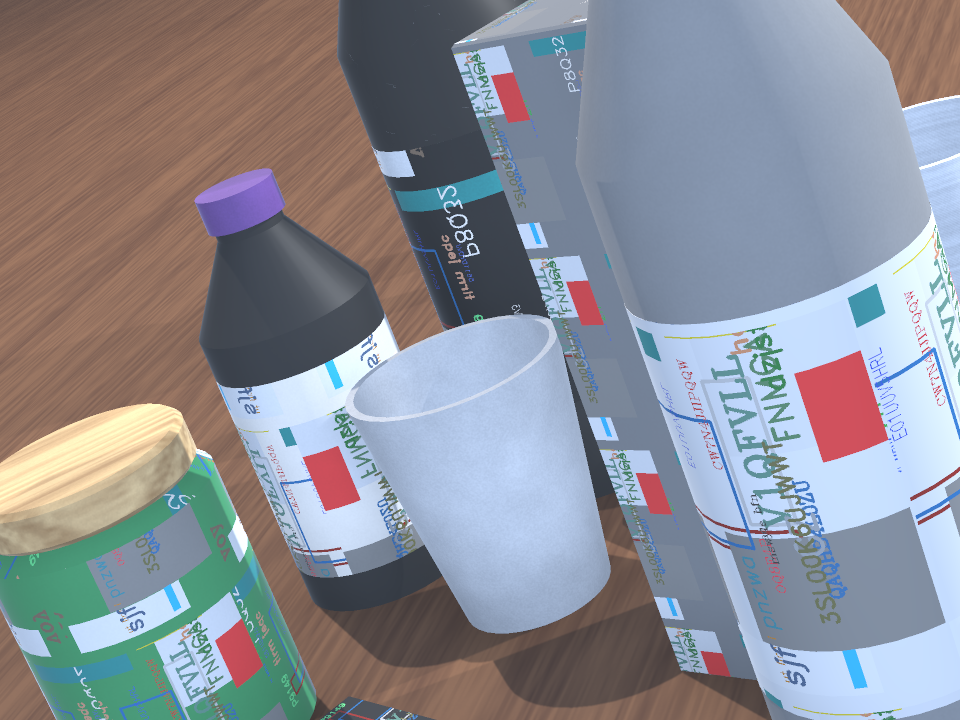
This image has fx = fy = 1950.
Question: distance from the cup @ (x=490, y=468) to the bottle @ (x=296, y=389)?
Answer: Estimated: 9.3 cm.

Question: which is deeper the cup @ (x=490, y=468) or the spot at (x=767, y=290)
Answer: That would be the cup @ (x=490, y=468).

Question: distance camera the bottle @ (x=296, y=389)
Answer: I'd estimate 69.2 cm.

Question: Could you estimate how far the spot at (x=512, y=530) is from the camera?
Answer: I'd estimate 64.5 cm.

